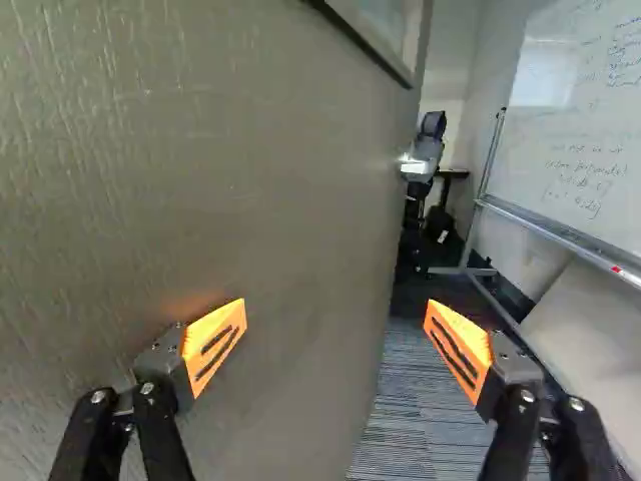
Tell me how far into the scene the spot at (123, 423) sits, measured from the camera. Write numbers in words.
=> ten centimetres
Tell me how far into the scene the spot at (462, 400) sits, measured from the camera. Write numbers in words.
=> one hundred four centimetres
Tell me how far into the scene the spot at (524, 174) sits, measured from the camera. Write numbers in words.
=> one hundred thirty centimetres
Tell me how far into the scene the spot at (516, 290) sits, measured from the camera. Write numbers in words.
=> one hundred sixty-one centimetres
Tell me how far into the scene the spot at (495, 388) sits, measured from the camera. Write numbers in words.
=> eleven centimetres
